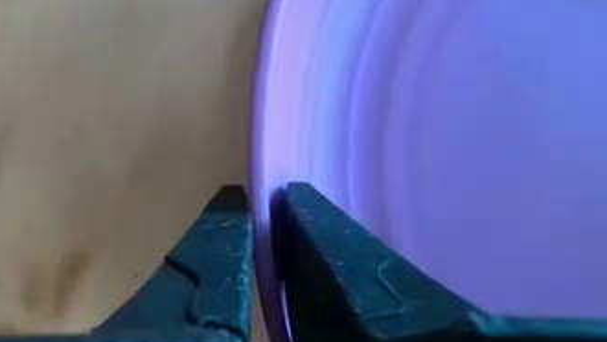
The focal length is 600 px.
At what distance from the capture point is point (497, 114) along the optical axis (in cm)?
14.4

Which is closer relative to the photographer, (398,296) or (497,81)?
(398,296)

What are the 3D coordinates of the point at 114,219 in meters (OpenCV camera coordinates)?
(-0.040, 0.010, 0.124)

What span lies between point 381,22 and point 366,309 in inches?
3.23

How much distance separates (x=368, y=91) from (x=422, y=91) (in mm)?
13

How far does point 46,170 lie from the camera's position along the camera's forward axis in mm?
120

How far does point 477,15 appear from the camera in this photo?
5.55 inches

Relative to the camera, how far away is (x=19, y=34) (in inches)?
4.65

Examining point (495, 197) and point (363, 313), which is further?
point (495, 197)

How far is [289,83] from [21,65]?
57mm

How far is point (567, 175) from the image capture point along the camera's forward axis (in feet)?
0.487

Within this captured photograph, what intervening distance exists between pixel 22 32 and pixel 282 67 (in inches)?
2.21

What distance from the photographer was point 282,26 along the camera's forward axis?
4.55 inches

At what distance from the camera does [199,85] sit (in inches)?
5.04

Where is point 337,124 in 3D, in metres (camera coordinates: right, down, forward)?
(0.007, -0.010, 0.130)

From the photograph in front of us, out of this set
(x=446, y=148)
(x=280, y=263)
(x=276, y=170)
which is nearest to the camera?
(x=280, y=263)

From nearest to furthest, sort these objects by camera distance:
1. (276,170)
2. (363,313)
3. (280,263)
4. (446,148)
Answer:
(363,313) < (280,263) < (276,170) < (446,148)

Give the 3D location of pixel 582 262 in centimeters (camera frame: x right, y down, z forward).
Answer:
(6.2, 2.0, 14.9)

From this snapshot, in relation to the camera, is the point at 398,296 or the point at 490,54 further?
the point at 490,54

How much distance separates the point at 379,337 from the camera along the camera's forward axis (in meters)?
0.061

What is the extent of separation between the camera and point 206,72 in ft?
0.421

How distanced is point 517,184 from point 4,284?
4.51 inches

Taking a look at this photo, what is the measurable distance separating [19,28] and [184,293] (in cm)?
8.3
